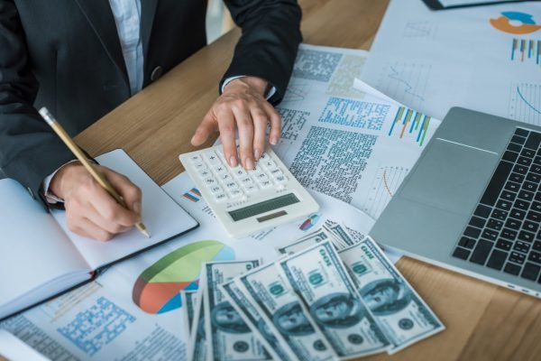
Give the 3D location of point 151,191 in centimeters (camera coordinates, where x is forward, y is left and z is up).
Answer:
(79, 18, -2)

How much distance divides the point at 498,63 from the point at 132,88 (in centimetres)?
77

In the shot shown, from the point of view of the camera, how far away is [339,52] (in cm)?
112

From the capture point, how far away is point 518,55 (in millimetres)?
1072

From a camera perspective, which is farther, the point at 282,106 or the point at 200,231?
the point at 282,106

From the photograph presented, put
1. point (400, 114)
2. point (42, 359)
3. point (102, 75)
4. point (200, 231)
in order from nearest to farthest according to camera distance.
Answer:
point (42, 359) → point (200, 231) → point (400, 114) → point (102, 75)

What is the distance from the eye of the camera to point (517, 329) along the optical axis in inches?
23.8

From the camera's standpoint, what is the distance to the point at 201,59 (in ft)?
3.66

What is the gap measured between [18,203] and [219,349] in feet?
1.27

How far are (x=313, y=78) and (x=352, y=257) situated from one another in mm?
492

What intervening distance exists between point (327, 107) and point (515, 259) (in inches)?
17.3

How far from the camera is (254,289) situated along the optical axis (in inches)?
24.4

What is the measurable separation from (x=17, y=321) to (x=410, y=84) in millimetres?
760

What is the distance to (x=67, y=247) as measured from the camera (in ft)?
2.25

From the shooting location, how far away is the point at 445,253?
0.66 meters

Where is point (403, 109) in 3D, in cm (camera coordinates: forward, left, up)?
(94, -24, 13)

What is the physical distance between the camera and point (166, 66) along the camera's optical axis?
1.19 metres

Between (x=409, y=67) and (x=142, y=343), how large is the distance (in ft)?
2.42

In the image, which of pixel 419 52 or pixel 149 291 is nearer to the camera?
pixel 149 291

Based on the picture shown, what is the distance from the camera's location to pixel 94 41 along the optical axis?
1048 millimetres

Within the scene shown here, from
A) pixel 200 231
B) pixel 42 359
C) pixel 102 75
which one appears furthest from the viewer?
pixel 102 75

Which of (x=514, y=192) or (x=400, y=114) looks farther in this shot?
(x=400, y=114)

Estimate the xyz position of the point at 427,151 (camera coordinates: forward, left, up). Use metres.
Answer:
(0.81, -0.24, 0.04)
